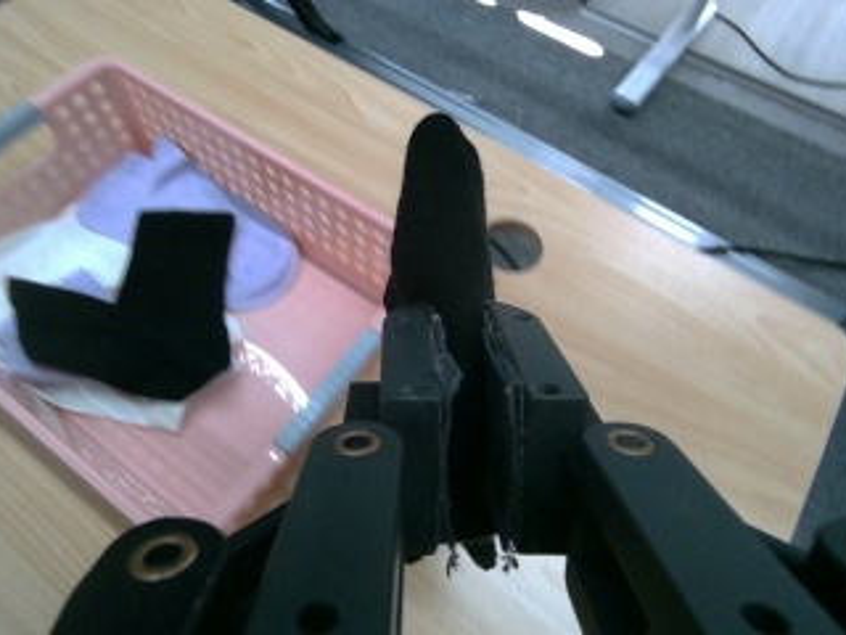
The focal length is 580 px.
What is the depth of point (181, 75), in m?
0.514
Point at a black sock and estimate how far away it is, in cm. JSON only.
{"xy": [144, 342], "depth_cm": 36.1}
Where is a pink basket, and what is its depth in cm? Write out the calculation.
Pixel: (159, 472)
Edge pixels: (8, 411), (247, 135)
Size in pixels = sqrt((247 - 8)^2 + (411 - 135)^2) = 365 px
Real size ≈ 21.0 cm
Depth = focal length * real size / size in pixels = 580 * 21.0 / 365 = 33.4 cm
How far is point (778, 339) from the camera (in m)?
0.409
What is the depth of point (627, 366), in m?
0.397
